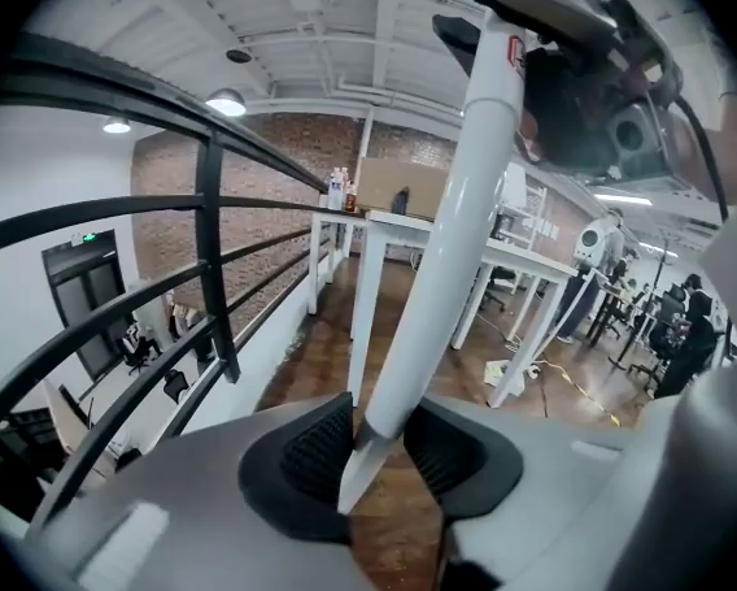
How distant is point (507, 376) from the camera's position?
76.5 cm

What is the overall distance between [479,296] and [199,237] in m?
1.37

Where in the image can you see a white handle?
[457,231]

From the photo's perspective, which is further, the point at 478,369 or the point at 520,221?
the point at 520,221

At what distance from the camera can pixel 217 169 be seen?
404 millimetres

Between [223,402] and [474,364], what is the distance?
137.1 centimetres

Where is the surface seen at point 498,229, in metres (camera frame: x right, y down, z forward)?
(0.610, -0.316, 0.794)

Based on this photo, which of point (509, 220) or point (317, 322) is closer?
point (317, 322)

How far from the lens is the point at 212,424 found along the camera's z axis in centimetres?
46.9

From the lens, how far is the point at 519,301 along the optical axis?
2.73 meters

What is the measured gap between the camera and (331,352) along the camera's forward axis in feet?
3.59

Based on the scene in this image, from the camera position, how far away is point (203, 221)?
16.42 inches

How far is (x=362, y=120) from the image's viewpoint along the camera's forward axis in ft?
8.53

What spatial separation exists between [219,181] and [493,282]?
9.365ft

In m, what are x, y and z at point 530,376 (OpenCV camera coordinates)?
(1.147, 0.570, 1.087)

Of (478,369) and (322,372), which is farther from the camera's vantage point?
(478,369)

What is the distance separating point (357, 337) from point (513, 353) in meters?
1.44

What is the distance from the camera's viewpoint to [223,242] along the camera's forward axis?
3284mm
